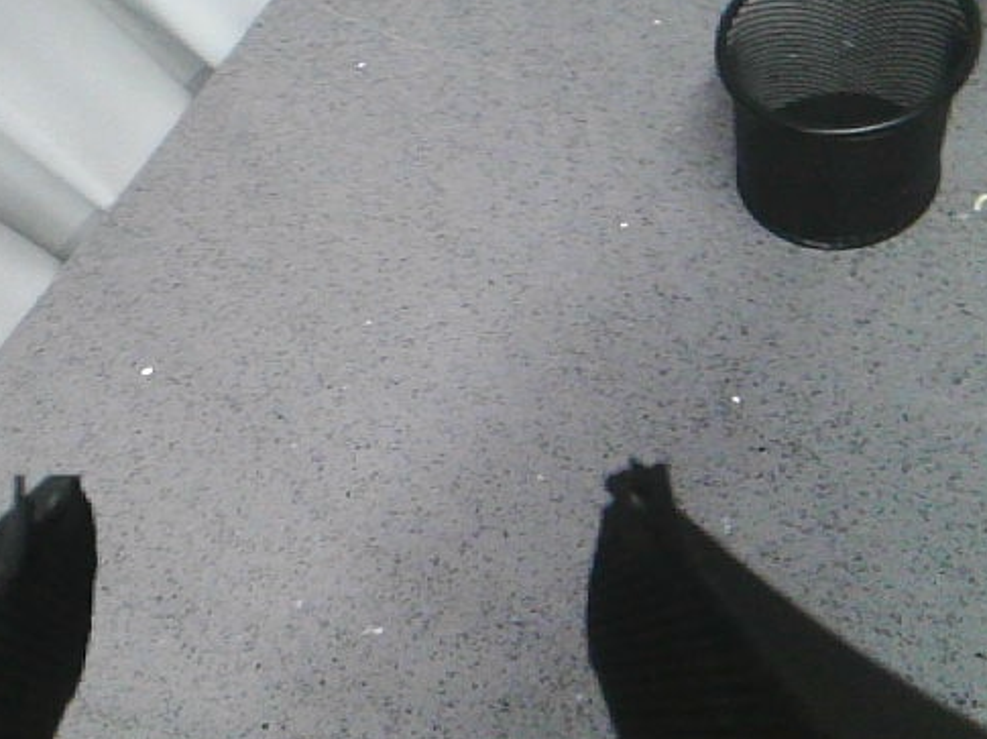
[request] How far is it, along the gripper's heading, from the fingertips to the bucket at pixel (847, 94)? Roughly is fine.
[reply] 36 centimeters
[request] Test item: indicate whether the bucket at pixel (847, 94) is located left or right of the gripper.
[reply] right
